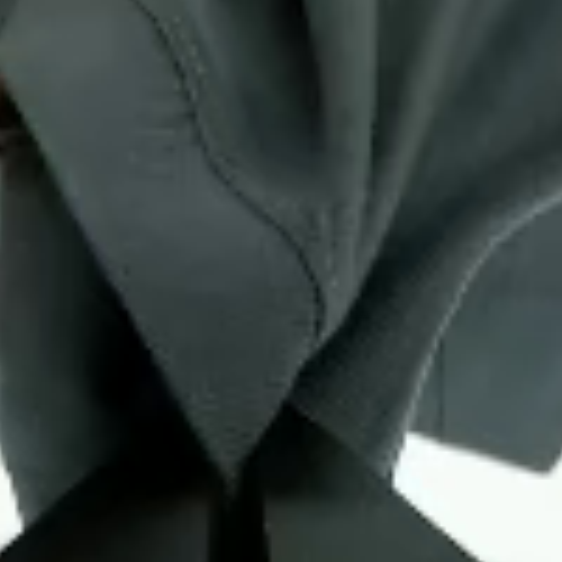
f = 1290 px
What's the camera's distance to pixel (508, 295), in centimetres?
40.4 cm.
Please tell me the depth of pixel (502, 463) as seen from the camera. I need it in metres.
Pixel (502, 463) sits about 0.448 m away.
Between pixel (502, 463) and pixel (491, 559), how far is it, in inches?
Best guess: 1.5 in.
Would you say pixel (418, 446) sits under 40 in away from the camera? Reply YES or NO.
YES
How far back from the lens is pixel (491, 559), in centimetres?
45.9 cm.
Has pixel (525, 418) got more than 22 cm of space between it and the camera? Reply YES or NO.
YES
